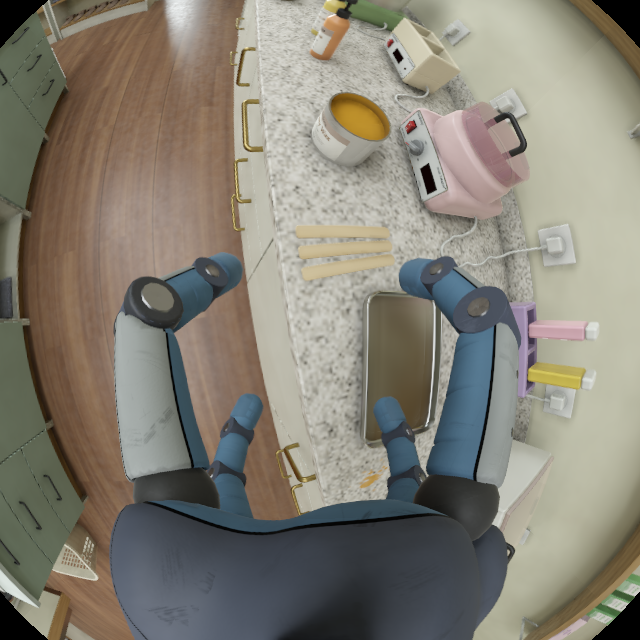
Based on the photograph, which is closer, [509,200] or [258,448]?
[509,200]

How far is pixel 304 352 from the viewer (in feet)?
1.066

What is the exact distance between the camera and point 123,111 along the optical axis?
2.605 ft

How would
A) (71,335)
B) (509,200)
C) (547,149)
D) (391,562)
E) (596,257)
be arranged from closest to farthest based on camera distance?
(391,562) → (596,257) → (547,149) → (509,200) → (71,335)

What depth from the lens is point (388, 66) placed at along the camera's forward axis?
1.256 ft

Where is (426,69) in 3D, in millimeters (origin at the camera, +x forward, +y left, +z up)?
(326, -236, 555)

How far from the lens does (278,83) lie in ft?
0.975

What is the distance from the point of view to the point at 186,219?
100.8cm

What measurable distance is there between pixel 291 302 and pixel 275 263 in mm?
151

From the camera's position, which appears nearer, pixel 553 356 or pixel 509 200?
pixel 553 356

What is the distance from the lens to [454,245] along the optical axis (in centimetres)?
42.5

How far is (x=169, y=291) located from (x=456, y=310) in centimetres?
8.4

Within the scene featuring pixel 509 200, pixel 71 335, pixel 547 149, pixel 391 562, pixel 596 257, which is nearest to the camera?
pixel 391 562

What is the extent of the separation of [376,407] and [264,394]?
108.9cm

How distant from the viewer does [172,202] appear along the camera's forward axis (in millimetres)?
976

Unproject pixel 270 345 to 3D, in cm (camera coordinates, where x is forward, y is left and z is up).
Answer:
(66.8, 13.3, -6.8)

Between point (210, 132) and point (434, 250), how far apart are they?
1335 mm

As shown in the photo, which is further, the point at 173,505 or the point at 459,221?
the point at 459,221

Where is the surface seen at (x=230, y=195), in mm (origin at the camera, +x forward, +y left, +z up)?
(1076, 435, 605)

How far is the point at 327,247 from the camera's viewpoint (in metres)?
0.331

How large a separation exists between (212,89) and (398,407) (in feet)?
5.961

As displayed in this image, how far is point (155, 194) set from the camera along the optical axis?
3.087ft

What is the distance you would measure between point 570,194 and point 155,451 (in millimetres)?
670
